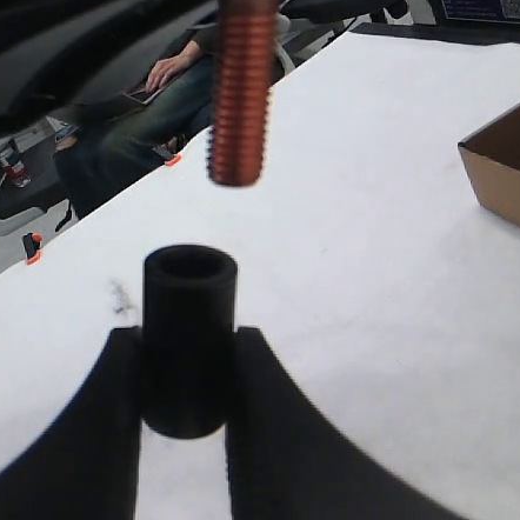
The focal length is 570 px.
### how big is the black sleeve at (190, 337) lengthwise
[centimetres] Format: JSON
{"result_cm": 3.6}

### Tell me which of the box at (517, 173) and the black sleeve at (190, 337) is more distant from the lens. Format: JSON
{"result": "box"}

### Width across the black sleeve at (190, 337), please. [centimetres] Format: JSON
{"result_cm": 1.7}

